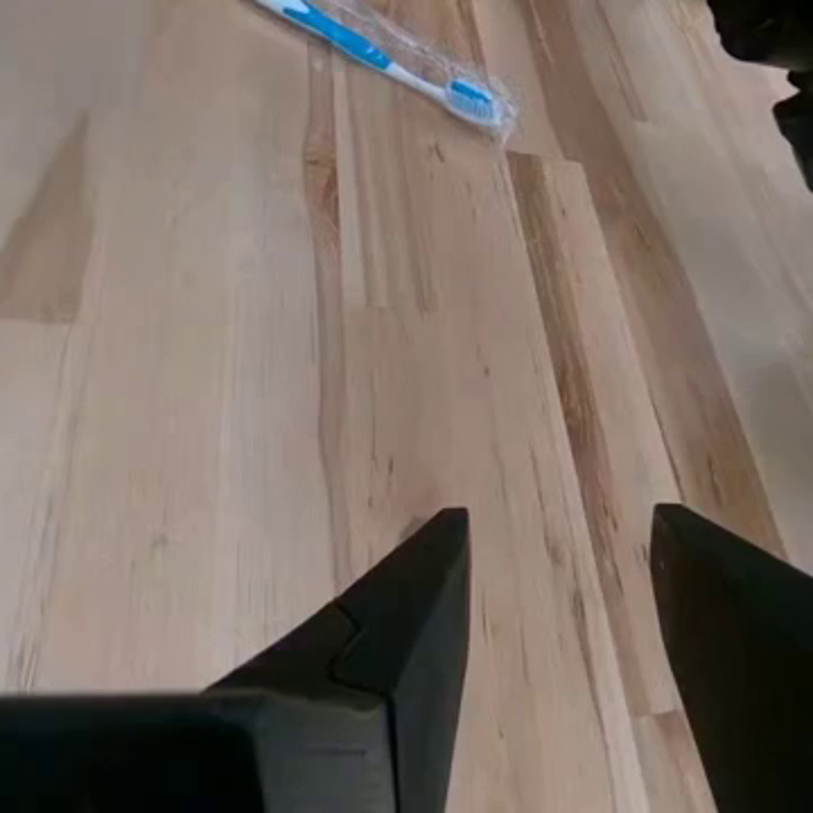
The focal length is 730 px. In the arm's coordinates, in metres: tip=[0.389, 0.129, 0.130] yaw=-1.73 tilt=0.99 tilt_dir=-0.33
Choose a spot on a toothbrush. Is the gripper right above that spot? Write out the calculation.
Toothbrush: pixel (470, 100)
Where the gripper would land: (424, 728)
Error right in the picture ~ 0.003 m
Error up in the picture ~ 0.313 m
Picture right, in the arm's axes = (cos(yaw), sin(yaw)) = (cos(-1.73), sin(-1.73)) = (-0.159, -0.987)
Picture up, in the arm's axes = (-sin(yaw), cos(yaw)) = (0.987, -0.159)
Move = error right * picture right + error up * picture up = 0.003 * (-0.159, -0.987) + 0.313 * (0.987, -0.159) = (0.308, -0.053) m
Target = tip + move = (0.389, 0.129) + (0.308, -0.053) = (0.697, 0.076) m
Length of the move = sqrt(0.308**2 + (-0.053)**2) = 0.313 m
Lined up (within 0.02 m)? 0.313 >= 0.02, so no
